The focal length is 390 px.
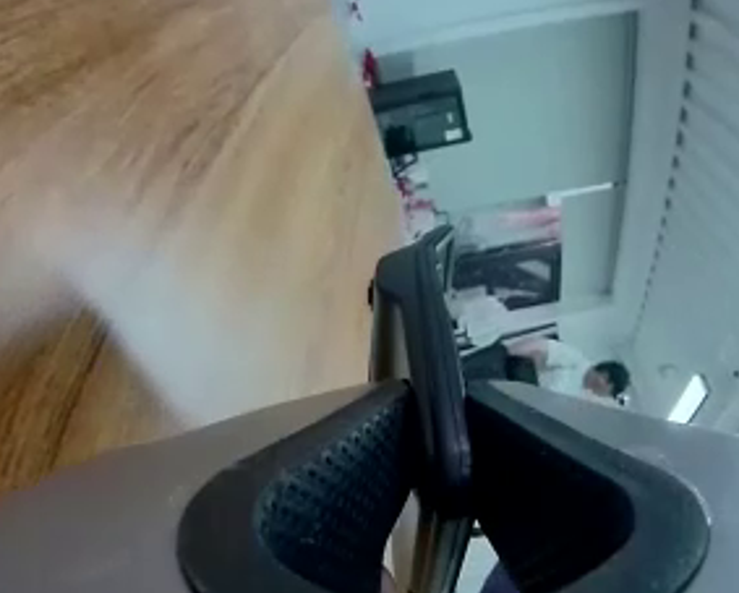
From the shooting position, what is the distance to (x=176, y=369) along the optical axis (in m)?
0.176

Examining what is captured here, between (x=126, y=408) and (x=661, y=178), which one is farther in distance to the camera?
(x=661, y=178)

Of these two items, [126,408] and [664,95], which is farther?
[664,95]

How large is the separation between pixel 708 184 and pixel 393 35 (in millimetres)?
2674

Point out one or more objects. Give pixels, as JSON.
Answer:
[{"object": "thin dark plate", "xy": [424, 356]}]

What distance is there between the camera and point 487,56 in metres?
2.342

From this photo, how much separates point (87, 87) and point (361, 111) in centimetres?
56.9

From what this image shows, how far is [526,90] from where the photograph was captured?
2.530 m

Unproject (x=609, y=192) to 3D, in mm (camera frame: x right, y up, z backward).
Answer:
(2296, 913, -3263)

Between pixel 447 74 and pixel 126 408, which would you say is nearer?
pixel 126 408

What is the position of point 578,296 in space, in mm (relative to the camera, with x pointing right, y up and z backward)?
(2534, -91, -4505)

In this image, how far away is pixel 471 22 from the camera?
2107 millimetres

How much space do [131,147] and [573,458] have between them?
0.626 feet

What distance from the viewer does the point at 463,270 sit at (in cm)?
415.1

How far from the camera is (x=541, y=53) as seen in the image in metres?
2.290

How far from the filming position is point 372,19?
2131 millimetres

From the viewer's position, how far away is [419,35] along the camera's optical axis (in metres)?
2.199

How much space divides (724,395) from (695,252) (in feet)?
4.214
